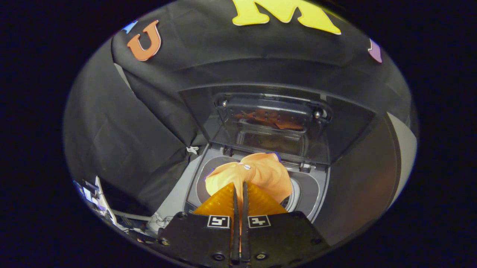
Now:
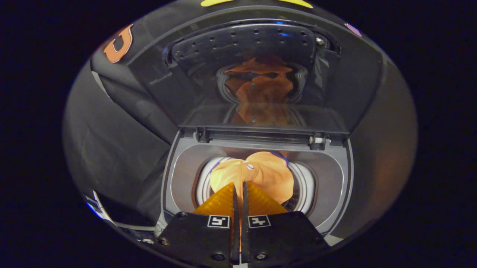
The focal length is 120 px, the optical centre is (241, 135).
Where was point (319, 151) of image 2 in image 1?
[305, 173]
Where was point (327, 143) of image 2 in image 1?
[312, 169]
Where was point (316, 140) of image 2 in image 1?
[304, 165]
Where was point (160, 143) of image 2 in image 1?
[176, 141]
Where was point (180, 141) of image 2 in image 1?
[208, 151]
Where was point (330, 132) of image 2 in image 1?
[315, 162]
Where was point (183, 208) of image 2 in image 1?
hidden
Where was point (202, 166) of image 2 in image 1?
hidden
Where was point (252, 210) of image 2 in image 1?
on the gripper
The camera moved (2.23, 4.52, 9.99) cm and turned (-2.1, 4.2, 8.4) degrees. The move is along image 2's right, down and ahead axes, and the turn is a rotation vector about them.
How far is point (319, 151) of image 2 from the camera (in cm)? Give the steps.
Match in image 1: (305, 173)
Lens distortion: too large to triangulate
Depth ≈ 16.8 cm
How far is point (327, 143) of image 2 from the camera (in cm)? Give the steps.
Match in image 1: (312, 169)
Lens distortion: too large to triangulate
Depth ≈ 16.9 cm
